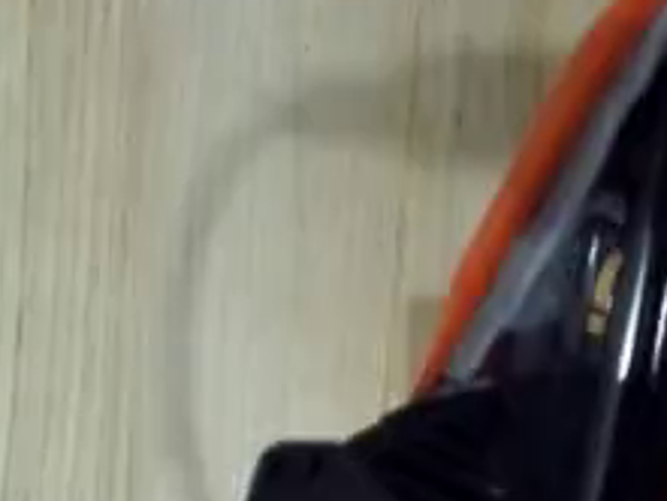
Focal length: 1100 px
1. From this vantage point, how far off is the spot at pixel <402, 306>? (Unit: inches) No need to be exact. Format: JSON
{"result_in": 12}
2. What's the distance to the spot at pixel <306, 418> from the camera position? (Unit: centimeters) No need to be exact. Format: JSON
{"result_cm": 31}
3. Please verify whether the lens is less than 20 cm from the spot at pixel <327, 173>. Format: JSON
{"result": false}
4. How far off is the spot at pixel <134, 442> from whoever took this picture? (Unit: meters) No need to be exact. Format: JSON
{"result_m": 0.32}
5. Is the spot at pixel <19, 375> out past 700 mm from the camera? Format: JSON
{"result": false}
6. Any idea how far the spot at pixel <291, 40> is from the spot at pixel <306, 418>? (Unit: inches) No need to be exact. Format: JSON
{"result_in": 4}
